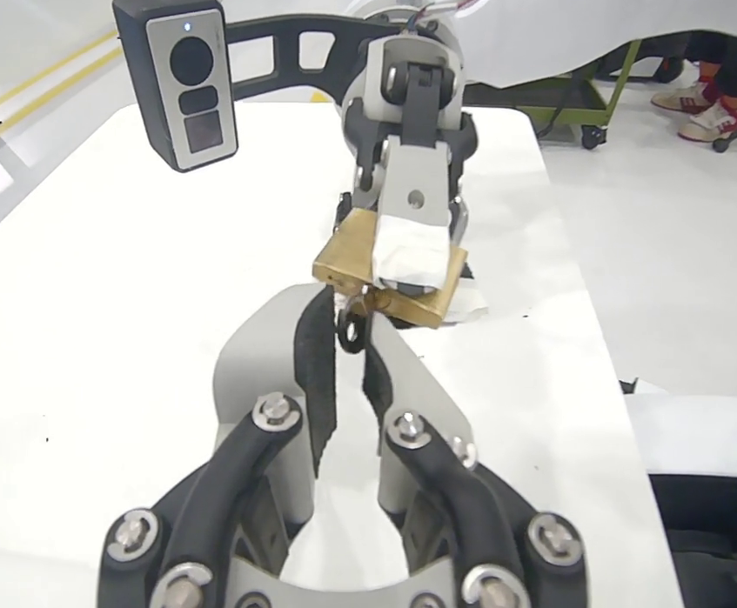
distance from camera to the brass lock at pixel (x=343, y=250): 137 mm.
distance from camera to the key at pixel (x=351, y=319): 131 mm.
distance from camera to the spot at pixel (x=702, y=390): 1021 mm.
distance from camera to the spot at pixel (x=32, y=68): 2240 mm.
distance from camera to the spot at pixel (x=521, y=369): 302 mm.
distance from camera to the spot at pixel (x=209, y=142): 187 mm.
